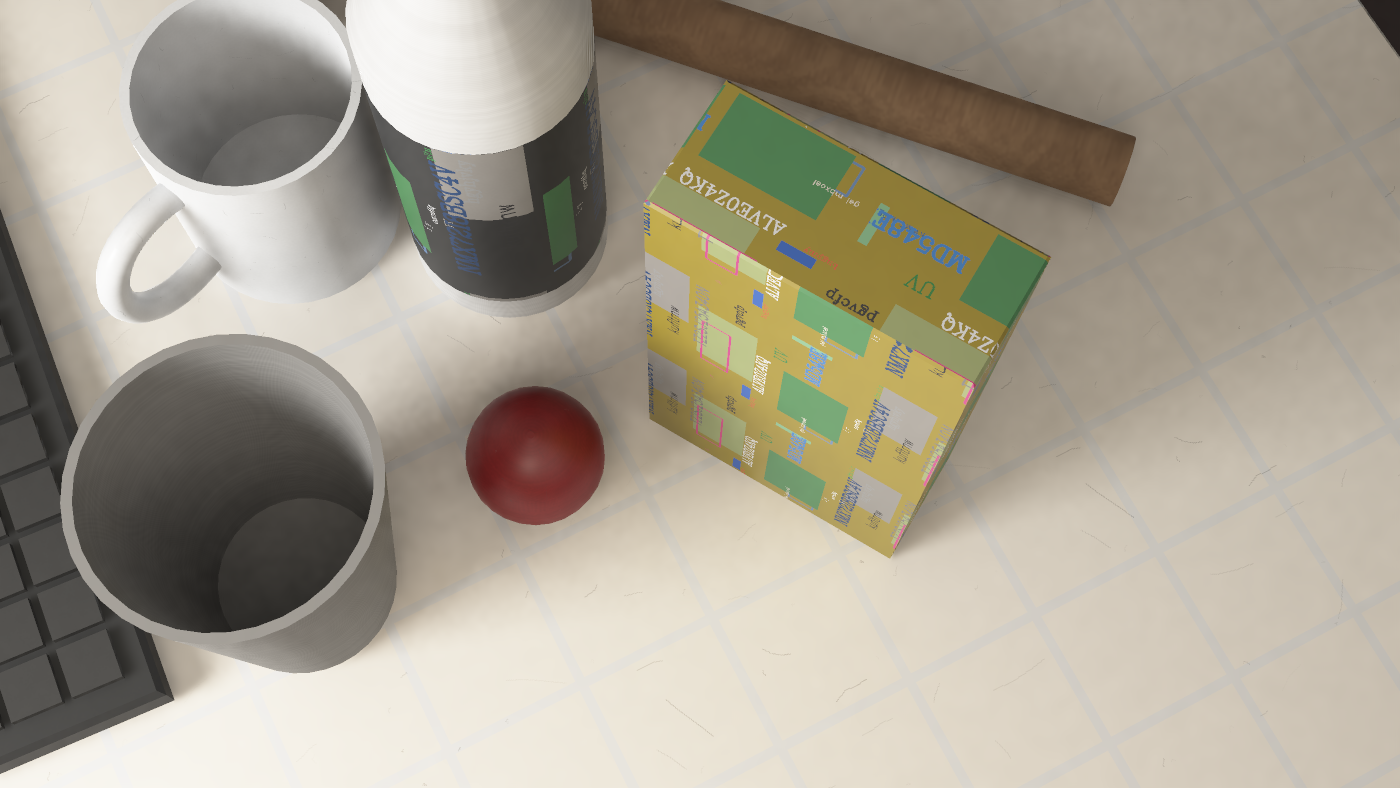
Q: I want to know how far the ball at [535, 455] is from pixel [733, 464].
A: roughly 7.3 centimetres
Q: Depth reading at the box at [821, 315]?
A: roughly 44.5 centimetres
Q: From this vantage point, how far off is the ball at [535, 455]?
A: roughly 55.8 centimetres
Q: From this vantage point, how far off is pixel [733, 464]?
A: roughly 59.9 centimetres
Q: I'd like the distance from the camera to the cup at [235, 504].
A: roughly 57.7 centimetres
